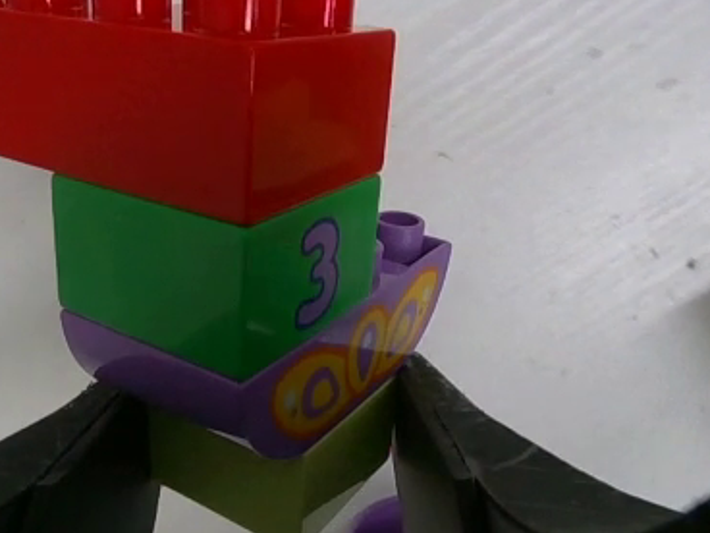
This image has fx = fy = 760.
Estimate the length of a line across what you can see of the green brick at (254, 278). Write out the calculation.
Real span ≈ 4.3 cm
Endpoints: (58, 278), (371, 278)
Span in pixels = 371 - 58 = 313 px
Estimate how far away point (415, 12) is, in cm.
18.3
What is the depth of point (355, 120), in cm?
9.4
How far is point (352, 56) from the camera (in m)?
0.09
